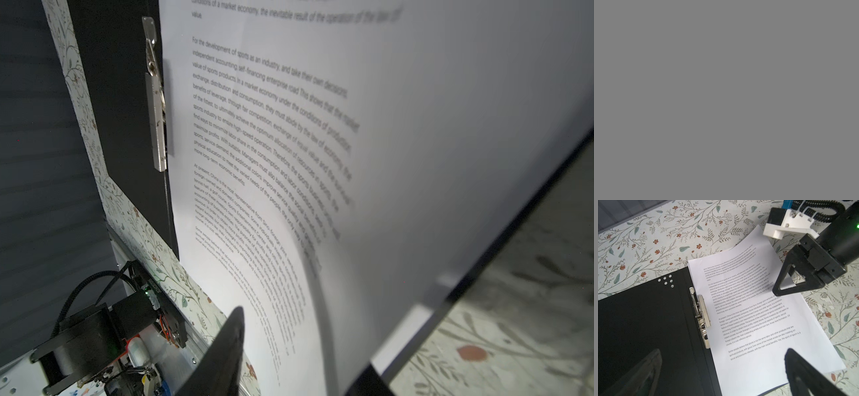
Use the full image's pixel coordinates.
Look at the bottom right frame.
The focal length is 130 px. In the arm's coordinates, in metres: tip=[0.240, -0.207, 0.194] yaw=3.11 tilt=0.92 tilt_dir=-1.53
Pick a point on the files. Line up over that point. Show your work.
Files: at (756, 317)
Spot straight below the gripper: (729, 352)
Error right in the image ≈ 0.062 m
Error up in the image ≈ 0.063 m
Image right, in the arm's axes = (cos(yaw), sin(yaw)) = (cos(3.11), sin(3.11)) = (-1.000, 0.032)
Image up, in the arm's axes = (-sin(yaw), cos(yaw)) = (-0.032, -1.000)
Move = error right · image right + error up · image up = 0.062 · (-1.000, 0.032) + 0.063 · (-0.032, -1.000) = (-0.064, -0.061) m
Target = tip + move = (0.240, -0.207) + (-0.064, -0.061) = (0.176, -0.268) m
Length of the move = √((-0.064)² + (-0.061)²) = 0.088 m
Lined up to begin with (within 0.02 m)? 0.088 ≥ 0.02, so no
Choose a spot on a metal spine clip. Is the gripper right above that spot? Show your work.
Metal spine clip: at (702, 315)
Spot straight below the gripper: (729, 352)
Error right in the image ≈ -0.059 m
Error up in the image ≈ 0.069 m
Image right, in the arm's axes = (cos(yaw), sin(yaw)) = (cos(3.11), sin(3.11)) = (-1.000, 0.032)
Image up, in the arm's axes = (-sin(yaw), cos(yaw)) = (-0.032, -1.000)
Move = error right · image right + error up · image up = -0.059 · (-1.000, 0.032) + 0.069 · (-0.032, -1.000) = (0.057, -0.071) m
Target = tip + move = (0.240, -0.207) + (0.057, -0.071) = (0.297, -0.278) m
Length of the move = √(0.057² + (-0.071)²) = 0.091 m
Lined up (within 0.02 m)? 0.091 ≥ 0.02, so no
